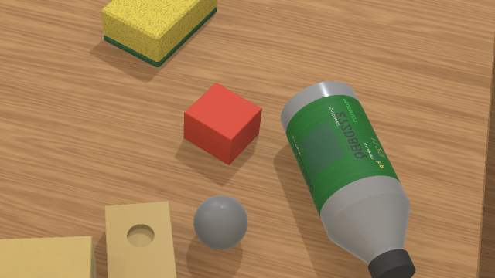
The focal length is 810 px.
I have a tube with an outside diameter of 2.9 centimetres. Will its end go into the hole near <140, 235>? Nope.
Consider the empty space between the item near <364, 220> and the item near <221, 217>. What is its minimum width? 5.1 centimetres.
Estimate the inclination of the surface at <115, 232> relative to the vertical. 90 degrees.
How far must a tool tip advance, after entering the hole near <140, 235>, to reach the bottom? 0.6 centimetres.
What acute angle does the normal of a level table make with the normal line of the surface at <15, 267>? 0 degrees.
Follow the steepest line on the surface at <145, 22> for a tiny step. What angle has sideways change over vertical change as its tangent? 90 degrees.
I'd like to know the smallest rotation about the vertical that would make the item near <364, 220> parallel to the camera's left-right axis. 74 degrees.
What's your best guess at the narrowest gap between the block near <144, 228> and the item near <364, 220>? 10.4 centimetres.
